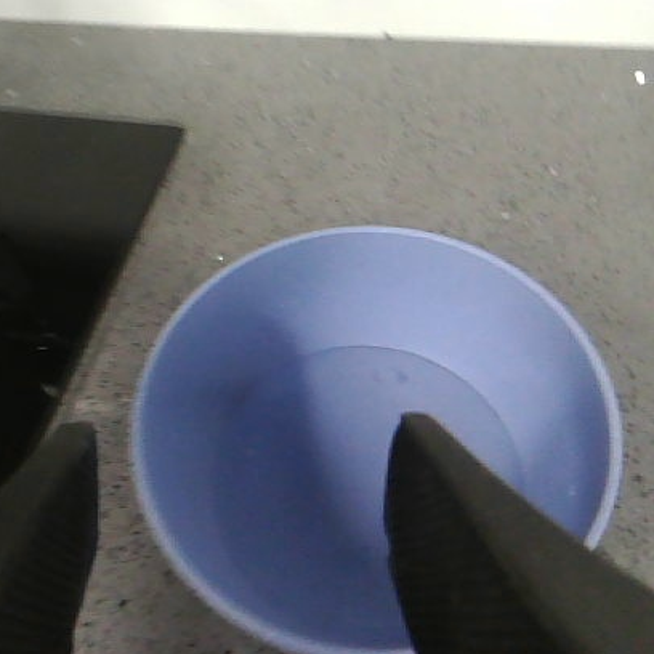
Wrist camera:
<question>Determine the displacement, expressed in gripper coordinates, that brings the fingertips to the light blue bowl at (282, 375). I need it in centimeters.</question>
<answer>Move the gripper 1.5cm right, 8.4cm down and 18.2cm forward.</answer>
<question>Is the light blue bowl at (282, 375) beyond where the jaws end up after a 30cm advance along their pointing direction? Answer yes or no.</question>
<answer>No</answer>
